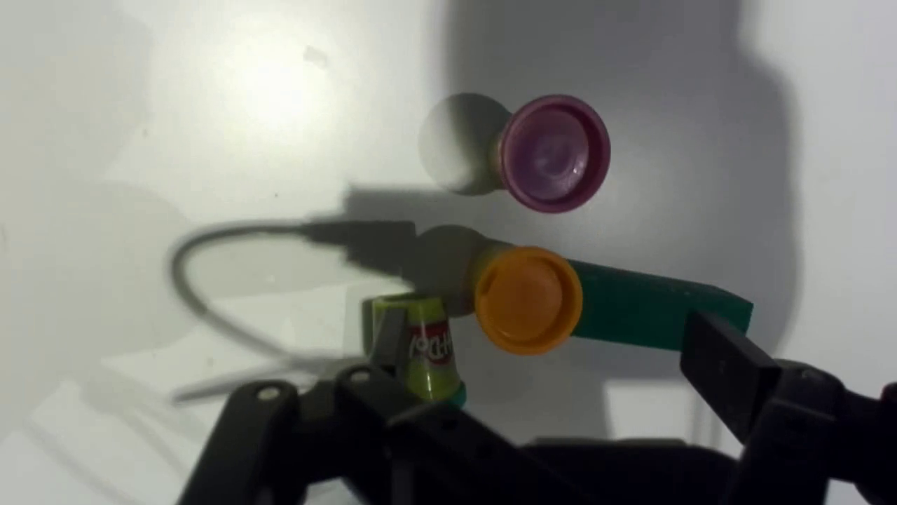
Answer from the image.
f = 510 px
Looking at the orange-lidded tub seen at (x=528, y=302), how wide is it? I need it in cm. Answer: 5.2 centimetres
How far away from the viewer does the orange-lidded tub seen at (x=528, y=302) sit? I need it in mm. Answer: 244 millimetres
